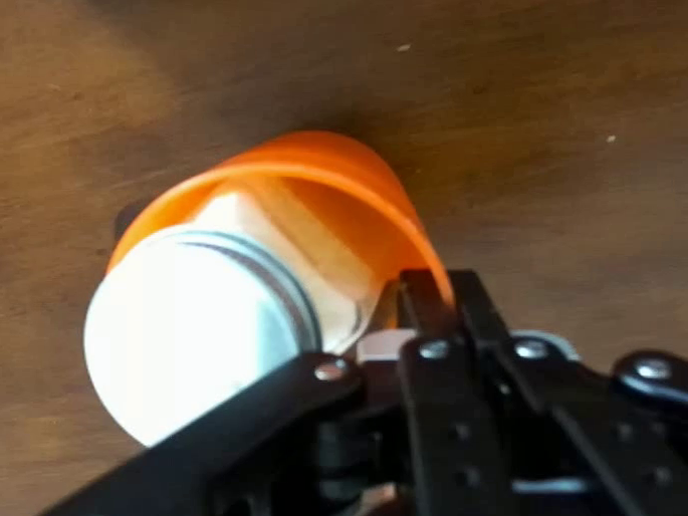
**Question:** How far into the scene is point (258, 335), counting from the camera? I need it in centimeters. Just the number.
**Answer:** 13.3

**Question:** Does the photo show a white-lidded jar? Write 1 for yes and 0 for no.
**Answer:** 1

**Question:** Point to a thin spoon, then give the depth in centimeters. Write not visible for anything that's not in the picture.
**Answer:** not visible

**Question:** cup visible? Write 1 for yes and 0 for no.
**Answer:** 1

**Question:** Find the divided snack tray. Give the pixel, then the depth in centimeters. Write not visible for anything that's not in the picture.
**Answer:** not visible

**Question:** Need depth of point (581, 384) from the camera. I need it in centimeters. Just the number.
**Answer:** 11.9

